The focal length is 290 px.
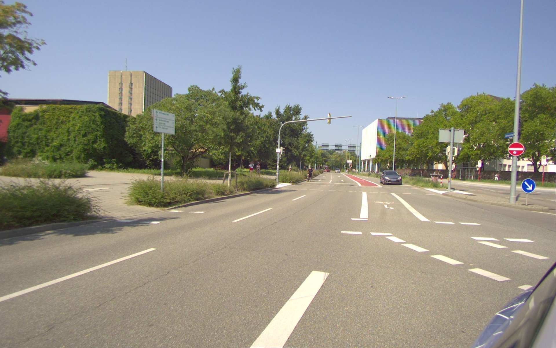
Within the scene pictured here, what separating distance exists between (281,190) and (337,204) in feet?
22.8

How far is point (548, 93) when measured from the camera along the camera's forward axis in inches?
1822

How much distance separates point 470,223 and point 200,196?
33.8ft

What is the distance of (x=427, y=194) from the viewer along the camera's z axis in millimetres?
17701

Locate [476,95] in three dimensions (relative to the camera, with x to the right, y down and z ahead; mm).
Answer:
(42884, -15272, 61046)

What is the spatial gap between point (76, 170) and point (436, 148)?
226 feet

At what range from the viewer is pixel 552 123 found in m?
46.4

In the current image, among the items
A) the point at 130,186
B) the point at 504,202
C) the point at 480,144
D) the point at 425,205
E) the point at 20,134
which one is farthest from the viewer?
the point at 480,144

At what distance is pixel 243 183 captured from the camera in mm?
16909

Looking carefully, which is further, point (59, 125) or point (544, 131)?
point (544, 131)

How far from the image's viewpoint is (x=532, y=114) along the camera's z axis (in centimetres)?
5041

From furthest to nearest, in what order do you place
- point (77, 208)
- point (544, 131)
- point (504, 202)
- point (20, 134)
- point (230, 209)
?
point (544, 131), point (20, 134), point (504, 202), point (230, 209), point (77, 208)

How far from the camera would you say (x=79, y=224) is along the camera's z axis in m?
7.01

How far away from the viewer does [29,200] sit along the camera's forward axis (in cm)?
644

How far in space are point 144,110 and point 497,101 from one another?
69274 millimetres

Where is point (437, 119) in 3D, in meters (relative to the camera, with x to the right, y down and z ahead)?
(39.77, -12.12, 70.23)

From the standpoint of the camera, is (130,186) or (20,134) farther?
(20,134)

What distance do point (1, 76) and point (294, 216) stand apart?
7.91m

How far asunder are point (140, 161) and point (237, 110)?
2139 cm

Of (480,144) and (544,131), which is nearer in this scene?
(544,131)

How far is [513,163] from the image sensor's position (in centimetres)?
7514

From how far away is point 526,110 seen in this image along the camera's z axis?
168ft

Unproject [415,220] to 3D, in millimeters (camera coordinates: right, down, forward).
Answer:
(4095, 1403, 8366)
